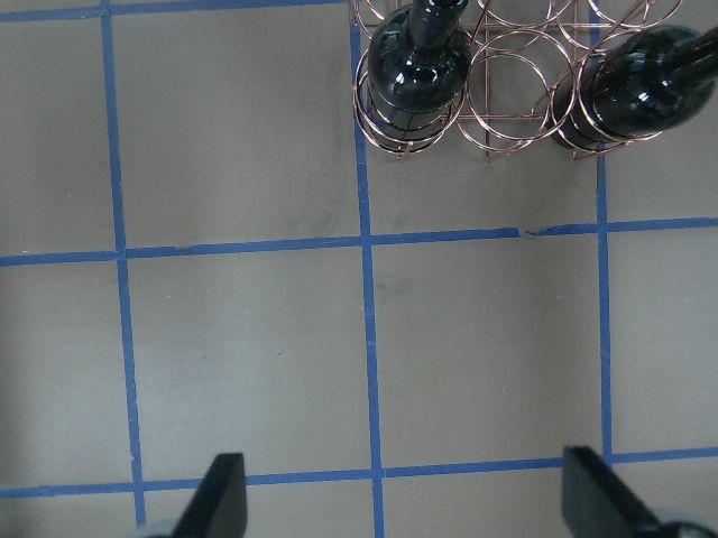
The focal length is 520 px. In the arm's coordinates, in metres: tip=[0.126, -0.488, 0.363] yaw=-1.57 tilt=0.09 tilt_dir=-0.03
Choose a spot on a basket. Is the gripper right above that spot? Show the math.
Basket: pixel (515, 91)
Going straight down, the gripper lands at: (374, 326)
Gap right in the image ≈ 0.142 m
Gap up in the image ≈ 0.233 m
Image right, in the arm's axes = (cos(yaw), sin(yaw)) = (cos(-1.57), sin(-1.57)) = (0.001, -1.000)
Image up, in the arm's axes = (-sin(yaw), cos(yaw)) = (1.000, 0.001)
Move = gap right * image right + gap up * image up = 0.142 * (0.001, -1.000) + 0.233 * (1.000, 0.001) = (0.233, -0.142) m
Goal = tip + move = (0.126, -0.488) + (0.233, -0.142) = (0.359, -0.630) m
Distance to move = sqrt(0.233^2 + (-0.142)^2) = 0.273 m
Lined up (within 0.02 m)? 0.273 >= 0.02, so no
